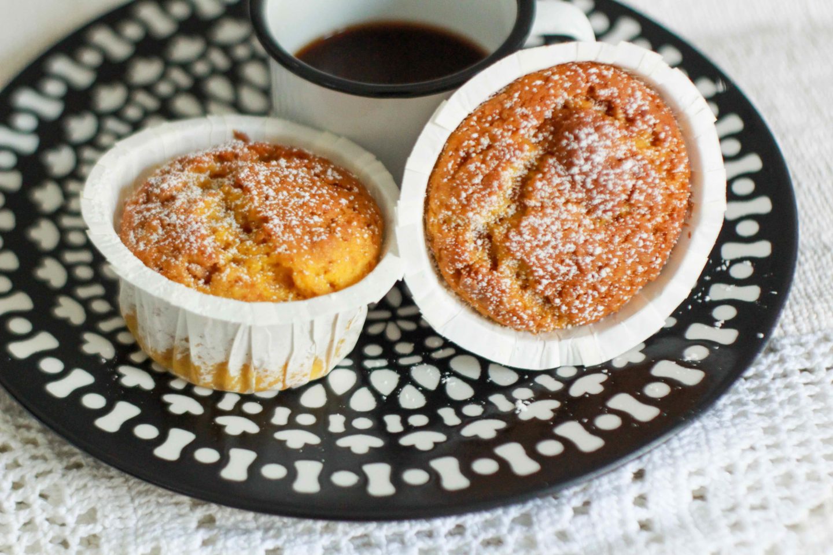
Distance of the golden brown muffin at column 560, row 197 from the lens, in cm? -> roughly 28.1cm
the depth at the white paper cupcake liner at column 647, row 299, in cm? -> roughly 29.2cm
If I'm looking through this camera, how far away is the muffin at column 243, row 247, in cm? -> roughly 27.8cm
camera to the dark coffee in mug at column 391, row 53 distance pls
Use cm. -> roughly 31.4cm
